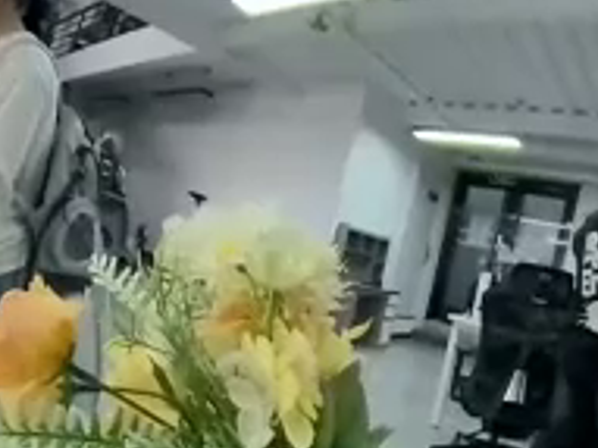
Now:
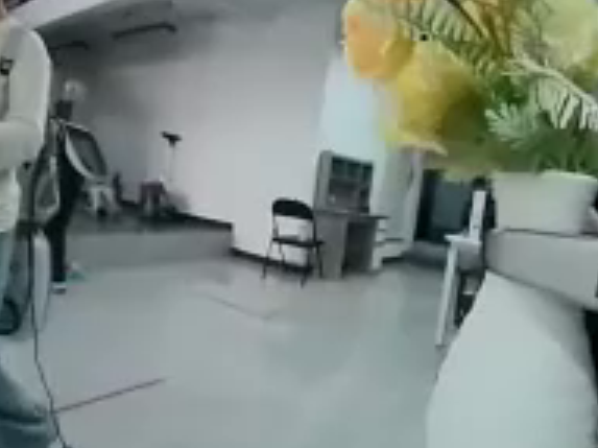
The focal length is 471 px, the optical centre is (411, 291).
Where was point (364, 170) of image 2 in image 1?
[380, 245]
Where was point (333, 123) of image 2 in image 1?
[353, 197]
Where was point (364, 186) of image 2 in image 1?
[379, 260]
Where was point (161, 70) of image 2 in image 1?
[193, 131]
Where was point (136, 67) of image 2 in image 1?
[170, 126]
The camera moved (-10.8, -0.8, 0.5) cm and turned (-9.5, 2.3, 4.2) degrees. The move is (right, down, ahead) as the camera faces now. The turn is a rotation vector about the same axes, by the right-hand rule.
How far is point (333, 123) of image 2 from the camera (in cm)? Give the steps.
In image 1: (353, 197)
Lens distortion: too large to triangulate
Depth: about 452.5 cm
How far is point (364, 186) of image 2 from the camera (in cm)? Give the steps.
In image 1: (379, 260)
Lens distortion: small
With the camera's turn undone = (379, 260) rotated by (9.5, -2.3, -4.2) degrees = (354, 183)
Disparity in x = 354 - 364 = -10 px
Pixels from centre = 354 - 411 = -57 px
Depth = (focal length * move right - pixels from centre * move ahead) / disparity = (471 * (-10.8) - (-57) * 0.5) / (-10) = (-5086.8 - (-28.5)) / (-10) = -5058.3 / (-10) = 505.8 cm
